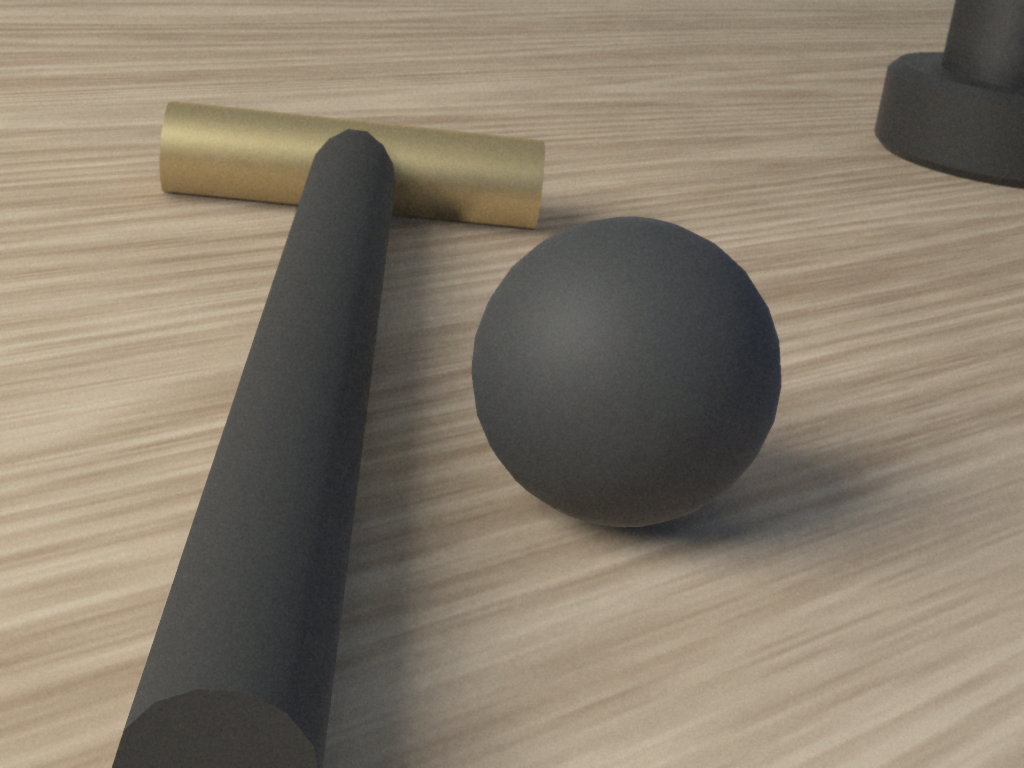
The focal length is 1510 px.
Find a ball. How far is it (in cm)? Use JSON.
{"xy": [626, 371], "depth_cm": 25.0}
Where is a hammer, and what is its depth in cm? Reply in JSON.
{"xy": [295, 420], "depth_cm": 24.9}
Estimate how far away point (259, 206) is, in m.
0.445
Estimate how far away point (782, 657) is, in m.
0.247
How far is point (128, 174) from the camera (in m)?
0.460
